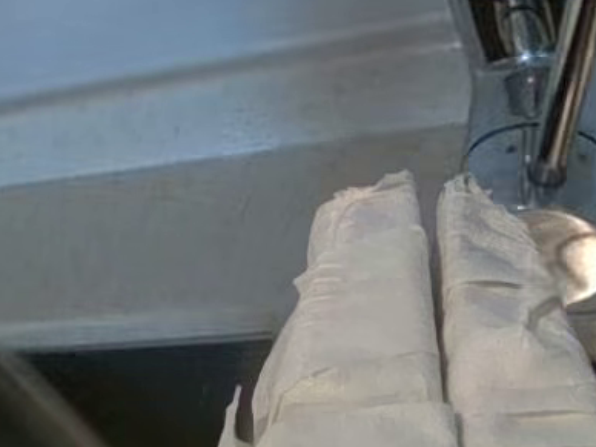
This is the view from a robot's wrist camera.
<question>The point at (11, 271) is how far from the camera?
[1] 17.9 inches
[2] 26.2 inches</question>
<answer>[1]</answer>
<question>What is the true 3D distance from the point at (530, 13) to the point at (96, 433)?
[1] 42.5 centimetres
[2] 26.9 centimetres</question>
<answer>[2]</answer>
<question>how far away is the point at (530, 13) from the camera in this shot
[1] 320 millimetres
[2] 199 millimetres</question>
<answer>[1]</answer>
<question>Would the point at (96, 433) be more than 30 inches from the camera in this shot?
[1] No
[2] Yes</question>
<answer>[1]</answer>
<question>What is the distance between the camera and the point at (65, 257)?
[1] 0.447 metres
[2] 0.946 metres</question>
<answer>[1]</answer>
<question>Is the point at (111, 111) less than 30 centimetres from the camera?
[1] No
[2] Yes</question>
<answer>[1]</answer>
